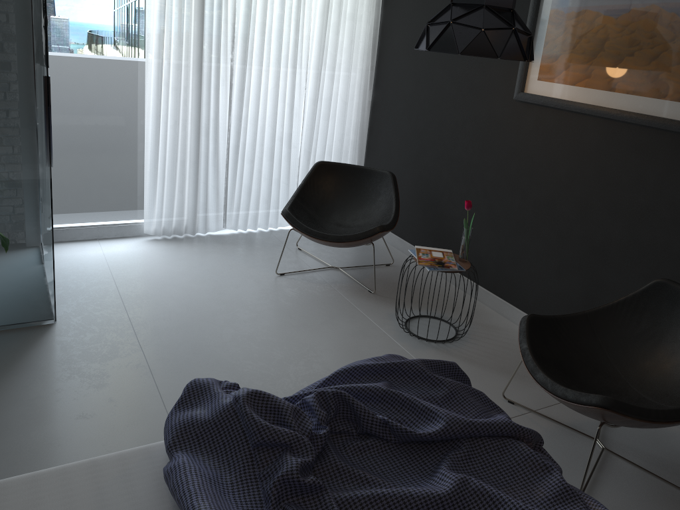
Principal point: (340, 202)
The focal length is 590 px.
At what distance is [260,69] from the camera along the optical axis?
172 inches

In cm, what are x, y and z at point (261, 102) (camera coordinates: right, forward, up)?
(-60, 450, 77)

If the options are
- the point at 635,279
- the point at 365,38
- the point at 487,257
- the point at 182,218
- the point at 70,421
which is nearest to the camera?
the point at 70,421

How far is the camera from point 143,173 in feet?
14.2

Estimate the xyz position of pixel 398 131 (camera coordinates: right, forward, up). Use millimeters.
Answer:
(459, 4632, 559)

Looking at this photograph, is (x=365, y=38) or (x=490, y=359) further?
(x=365, y=38)

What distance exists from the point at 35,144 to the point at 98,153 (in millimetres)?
1369

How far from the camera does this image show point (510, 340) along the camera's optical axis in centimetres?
340

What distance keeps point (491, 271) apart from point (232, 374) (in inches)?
72.2

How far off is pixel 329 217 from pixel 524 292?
1437mm

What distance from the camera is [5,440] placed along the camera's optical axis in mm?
2225

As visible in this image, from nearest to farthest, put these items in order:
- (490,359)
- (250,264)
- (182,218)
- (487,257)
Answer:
(490,359)
(487,257)
(250,264)
(182,218)

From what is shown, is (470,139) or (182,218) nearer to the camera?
(470,139)

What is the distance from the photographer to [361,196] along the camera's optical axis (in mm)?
4313

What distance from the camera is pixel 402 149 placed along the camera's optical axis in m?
4.60

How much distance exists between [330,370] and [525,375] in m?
1.03

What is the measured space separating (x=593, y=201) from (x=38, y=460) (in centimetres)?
279

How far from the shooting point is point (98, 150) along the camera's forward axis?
13.6 ft

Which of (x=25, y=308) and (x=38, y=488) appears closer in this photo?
(x=38, y=488)

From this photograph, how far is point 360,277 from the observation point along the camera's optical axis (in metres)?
4.08

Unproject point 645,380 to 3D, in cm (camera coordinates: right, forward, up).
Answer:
(130, 249, -76)

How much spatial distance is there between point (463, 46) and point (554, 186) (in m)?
1.07

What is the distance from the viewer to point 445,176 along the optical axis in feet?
13.6
